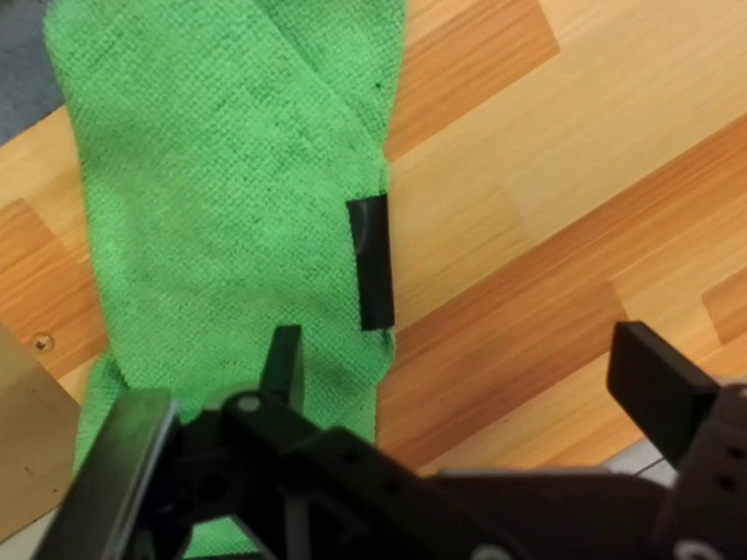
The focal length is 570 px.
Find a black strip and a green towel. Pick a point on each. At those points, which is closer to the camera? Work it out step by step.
Black strip: at (368, 208), depth: about 20.6 cm
Green towel: at (229, 92), depth: about 18.2 cm
Compare the depths: 18.2 < 20.6
Closer to the camera: green towel
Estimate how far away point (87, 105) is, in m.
0.18
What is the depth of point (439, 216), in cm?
21.7
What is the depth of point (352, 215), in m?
0.20
